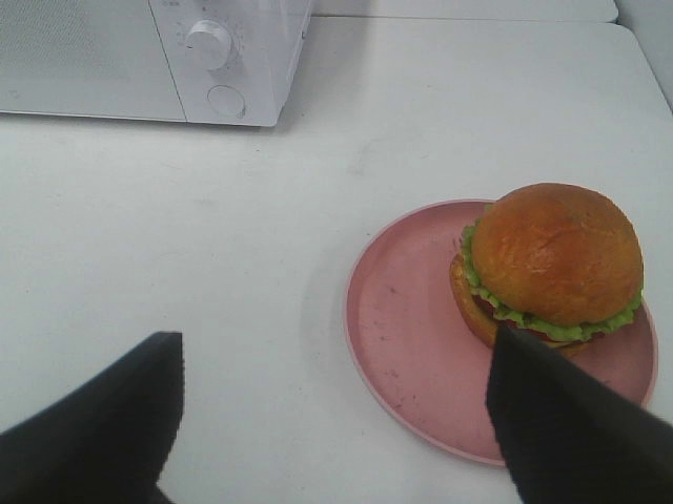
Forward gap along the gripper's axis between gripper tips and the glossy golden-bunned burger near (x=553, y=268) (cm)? 18.3
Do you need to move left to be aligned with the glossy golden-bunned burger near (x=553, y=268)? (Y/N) N
